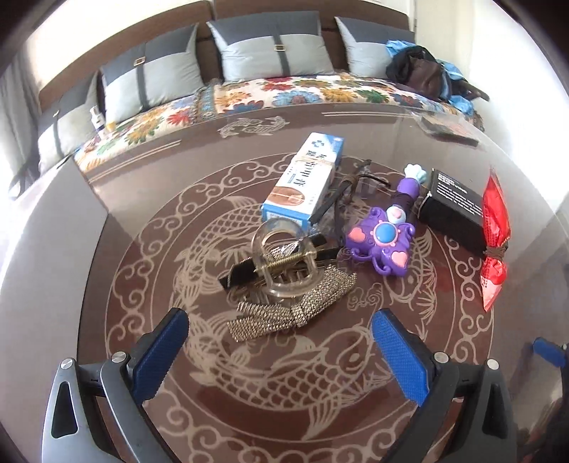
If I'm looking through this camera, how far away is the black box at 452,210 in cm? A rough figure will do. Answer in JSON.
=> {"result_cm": 15}
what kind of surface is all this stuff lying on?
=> it's on a dark brown table with a swirly decorative pattern.
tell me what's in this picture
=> a gripper is reaching toward a cluster of small things on a dark patterned table, including a clear ring, a glittery bow, a purple toy and a couple of boxes, with a cushioned sofa behind.
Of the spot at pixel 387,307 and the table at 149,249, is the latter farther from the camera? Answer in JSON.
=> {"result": true}
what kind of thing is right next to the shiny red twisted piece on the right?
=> box
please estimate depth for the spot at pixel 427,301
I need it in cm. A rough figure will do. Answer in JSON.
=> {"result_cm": 14}
